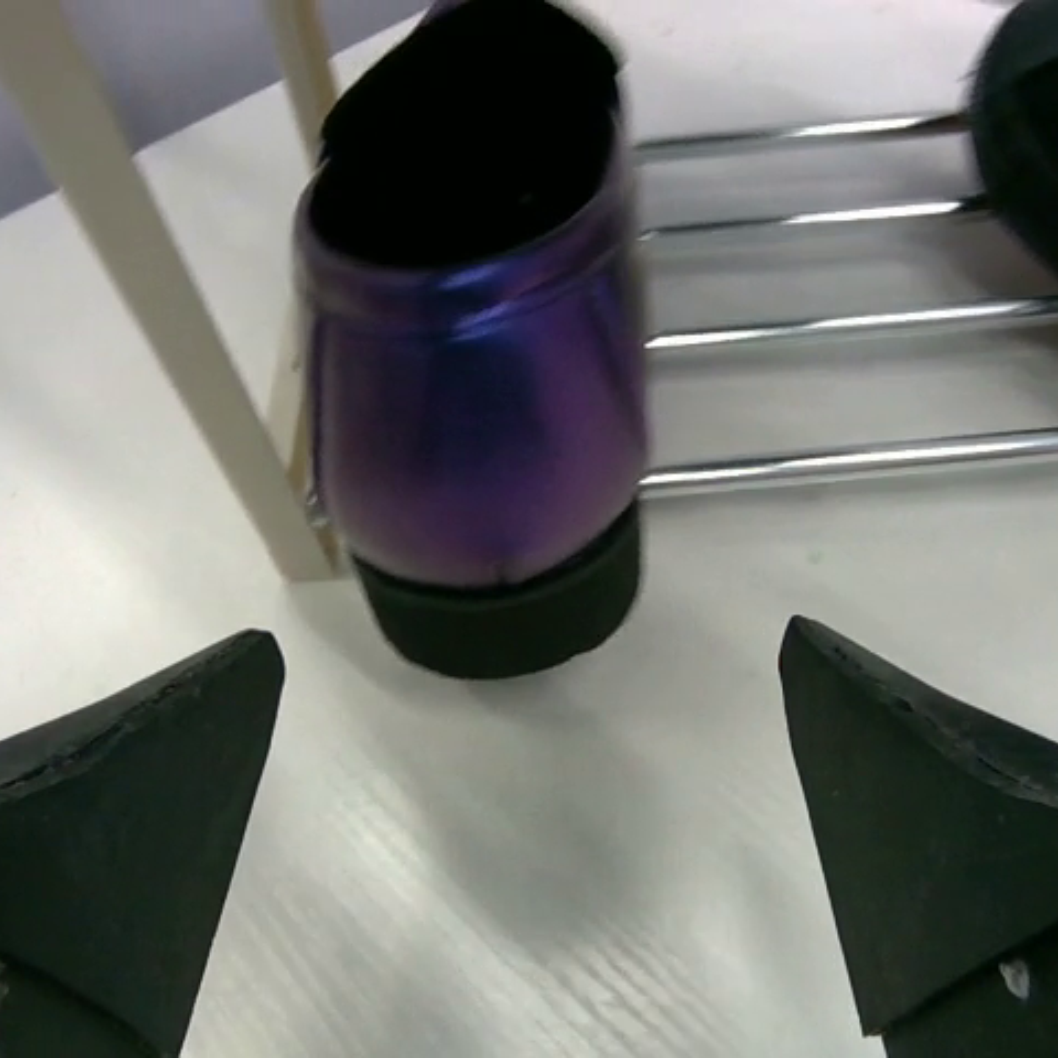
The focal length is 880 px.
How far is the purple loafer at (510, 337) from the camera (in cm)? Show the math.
True span ≈ 6.4 cm
Opposite edges: (302, 347), (644, 331)
Apparent span = √((644 − 302)² + (347 − 331)²) = 342 px
Depth = focal length × true span / apparent span = 880 × 6.4 / 342 = 16.5 cm
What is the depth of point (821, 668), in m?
0.13
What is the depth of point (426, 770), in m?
0.22
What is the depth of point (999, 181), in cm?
29.7
